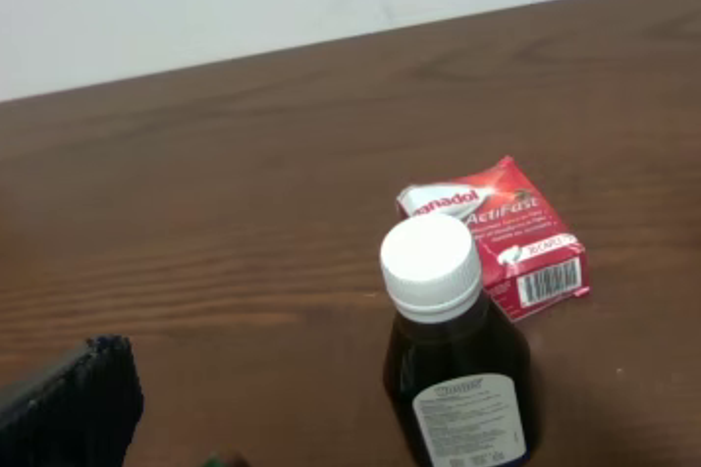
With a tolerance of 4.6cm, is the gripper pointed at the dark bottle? No
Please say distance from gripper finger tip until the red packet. Roughly 20.6cm.
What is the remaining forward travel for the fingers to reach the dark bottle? About 8.3cm.
